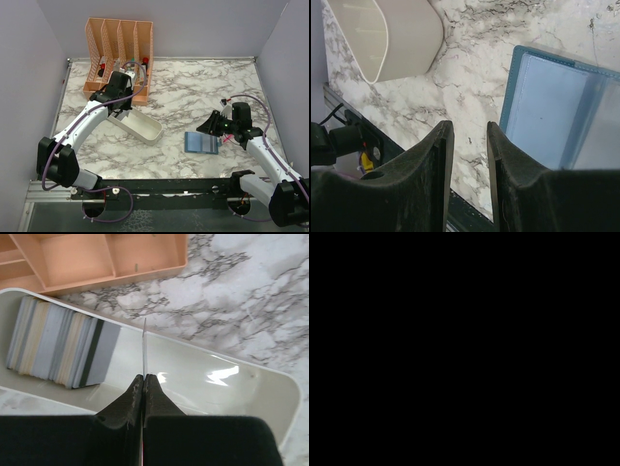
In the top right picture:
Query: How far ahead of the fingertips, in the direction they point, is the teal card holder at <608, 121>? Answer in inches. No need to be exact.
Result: 1 inch
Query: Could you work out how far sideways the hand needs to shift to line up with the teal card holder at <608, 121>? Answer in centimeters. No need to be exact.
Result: right: 10 centimeters
